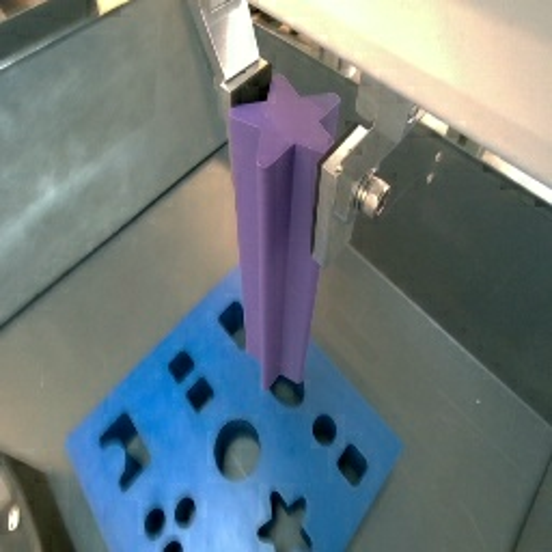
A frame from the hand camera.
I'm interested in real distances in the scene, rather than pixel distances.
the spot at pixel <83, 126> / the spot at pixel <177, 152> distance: 14 centimeters.
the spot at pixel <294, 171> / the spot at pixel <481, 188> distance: 25 centimeters.
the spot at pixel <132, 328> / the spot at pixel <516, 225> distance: 43 centimeters.
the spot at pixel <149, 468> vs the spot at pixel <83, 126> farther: The spot at pixel <83, 126>.
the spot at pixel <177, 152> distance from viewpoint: 54 centimeters.
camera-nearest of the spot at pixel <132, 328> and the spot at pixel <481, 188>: The spot at pixel <481, 188>.
